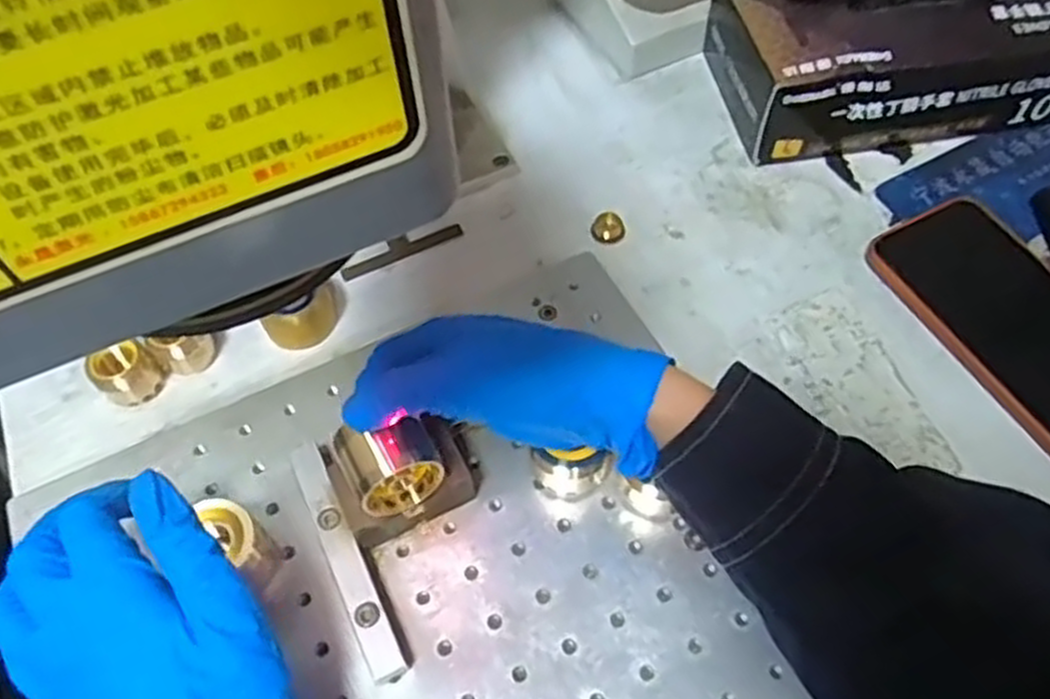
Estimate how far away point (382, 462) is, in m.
0.341
